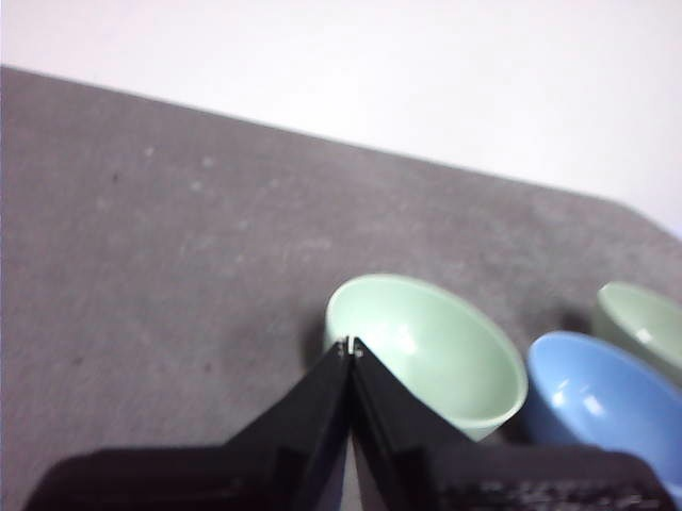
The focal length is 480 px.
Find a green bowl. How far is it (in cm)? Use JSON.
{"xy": [449, 353], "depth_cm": 36.9}
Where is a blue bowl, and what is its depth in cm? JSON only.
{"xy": [593, 394], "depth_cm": 39.4}
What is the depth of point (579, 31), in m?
0.838
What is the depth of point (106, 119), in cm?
58.7
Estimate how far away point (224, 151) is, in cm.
62.6
